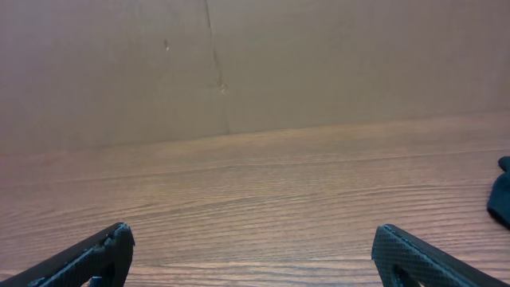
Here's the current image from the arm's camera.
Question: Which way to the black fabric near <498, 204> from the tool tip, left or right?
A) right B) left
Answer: A

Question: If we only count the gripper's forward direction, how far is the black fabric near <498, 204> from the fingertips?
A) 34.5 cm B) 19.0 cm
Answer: B

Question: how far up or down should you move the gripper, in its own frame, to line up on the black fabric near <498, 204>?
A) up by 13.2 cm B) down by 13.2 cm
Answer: B

